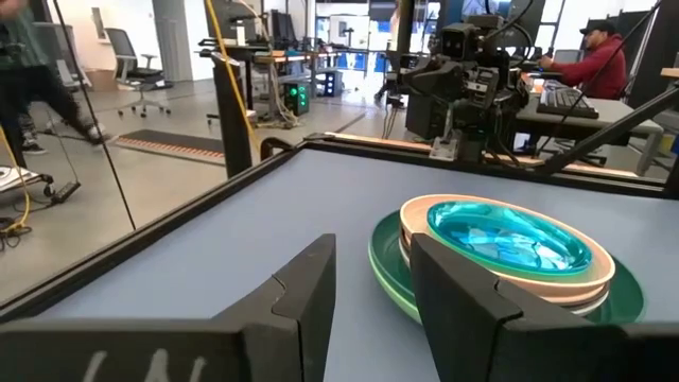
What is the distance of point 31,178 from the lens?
227.1 centimetres

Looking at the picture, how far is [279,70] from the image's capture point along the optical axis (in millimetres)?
5008

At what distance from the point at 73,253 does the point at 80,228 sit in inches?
11.21

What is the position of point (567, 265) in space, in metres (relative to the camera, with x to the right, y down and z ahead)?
(0.202, 0.064, 0.307)

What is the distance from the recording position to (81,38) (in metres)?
4.54

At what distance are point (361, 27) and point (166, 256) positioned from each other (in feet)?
17.07

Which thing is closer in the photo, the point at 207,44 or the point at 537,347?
the point at 537,347

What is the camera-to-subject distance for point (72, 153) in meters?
3.23

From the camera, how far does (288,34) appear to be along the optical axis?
4.77 meters

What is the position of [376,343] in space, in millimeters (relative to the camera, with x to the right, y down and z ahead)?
(29, 128, 295)

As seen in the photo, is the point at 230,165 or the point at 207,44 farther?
the point at 207,44

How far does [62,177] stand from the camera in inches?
104.67

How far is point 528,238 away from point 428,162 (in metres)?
0.40

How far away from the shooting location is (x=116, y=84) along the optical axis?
4930 millimetres

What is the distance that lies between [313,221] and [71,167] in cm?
332.0

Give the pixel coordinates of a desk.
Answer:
(626, 113)

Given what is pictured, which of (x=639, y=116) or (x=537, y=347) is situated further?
(x=639, y=116)

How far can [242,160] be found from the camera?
66.67 inches
